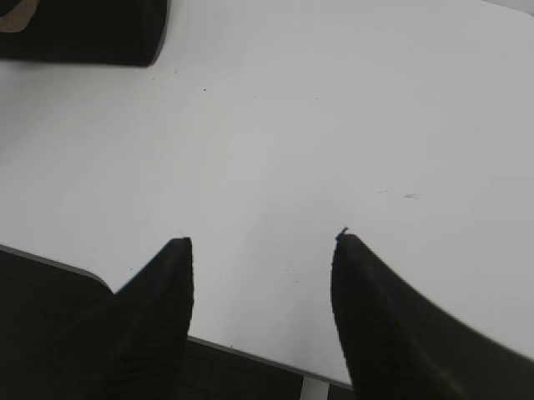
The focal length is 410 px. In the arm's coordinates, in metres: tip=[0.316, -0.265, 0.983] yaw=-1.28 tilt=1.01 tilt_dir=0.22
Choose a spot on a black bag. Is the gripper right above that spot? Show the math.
Black bag: pixel (68, 31)
Spot straight below the gripper: (231, 376)
Gap right in the image ≈ -0.170 m
Gap up in the image ≈ 0.307 m
Image right, in the arm's axes = (cos(yaw), sin(yaw)) = (cos(-1.28), sin(-1.28)) = (0.287, -0.958)
Image up, in the arm's axes = (-sin(yaw), cos(yaw)) = (0.958, 0.287)
Move = gap right × image right + gap up × image up = -0.170 × (0.287, -0.958) + 0.307 × (0.958, 0.287) = (0.245, 0.251) m
Goal = tip + move = (0.316, -0.265) + (0.245, 0.251) = (0.561, -0.014) m
Length of the move = √(0.245² + 0.251²) = 0.351 m
Lined up (within 0.02 m)? 0.351 ≥ 0.02, so no
